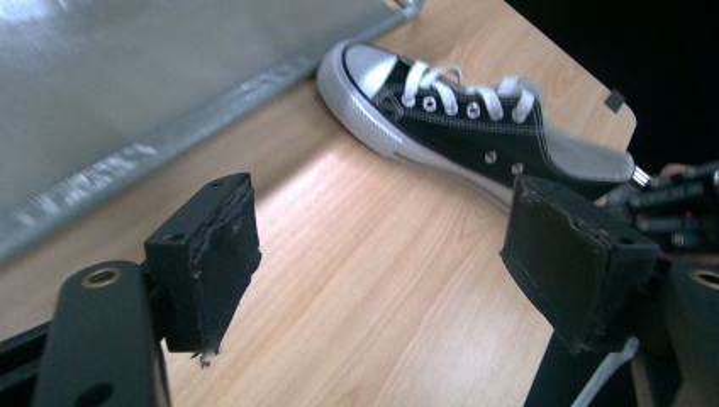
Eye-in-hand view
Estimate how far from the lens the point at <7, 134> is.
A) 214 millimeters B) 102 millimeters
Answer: A
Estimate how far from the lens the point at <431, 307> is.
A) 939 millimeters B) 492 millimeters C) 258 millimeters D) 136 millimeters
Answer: C
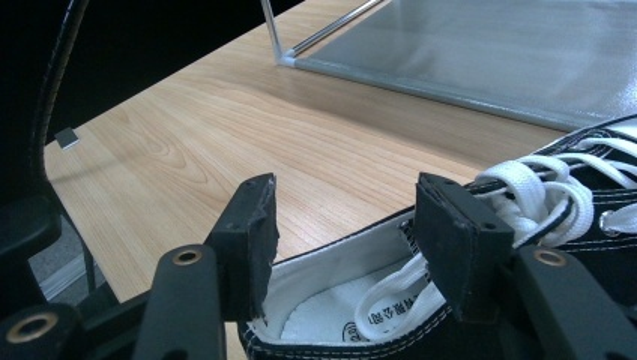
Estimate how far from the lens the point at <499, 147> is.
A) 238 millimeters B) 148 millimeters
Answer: A
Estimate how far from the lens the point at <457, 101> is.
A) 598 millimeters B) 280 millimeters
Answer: B
